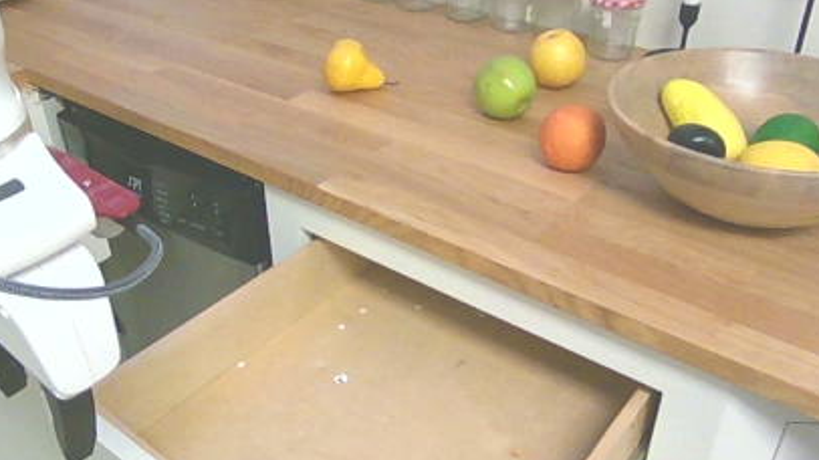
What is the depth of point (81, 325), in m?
0.400
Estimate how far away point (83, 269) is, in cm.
39.7
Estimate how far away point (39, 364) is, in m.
0.408
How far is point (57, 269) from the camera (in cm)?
38.9
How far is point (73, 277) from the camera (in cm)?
39.3
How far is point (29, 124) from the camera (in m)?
0.419
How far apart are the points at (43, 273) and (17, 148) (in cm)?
6.9
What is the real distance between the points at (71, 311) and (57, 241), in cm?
3.7
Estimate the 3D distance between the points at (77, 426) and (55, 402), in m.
0.034
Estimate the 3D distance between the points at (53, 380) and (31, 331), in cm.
3.4
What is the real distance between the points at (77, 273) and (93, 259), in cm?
1.1
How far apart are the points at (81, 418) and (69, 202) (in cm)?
16.2
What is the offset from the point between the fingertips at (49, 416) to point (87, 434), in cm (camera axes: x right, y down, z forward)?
3.9, 0.3, -3.5
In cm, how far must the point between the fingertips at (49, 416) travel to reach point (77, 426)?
6.0
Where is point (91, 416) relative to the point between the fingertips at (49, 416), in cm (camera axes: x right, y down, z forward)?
4.4, -1.0, -4.1
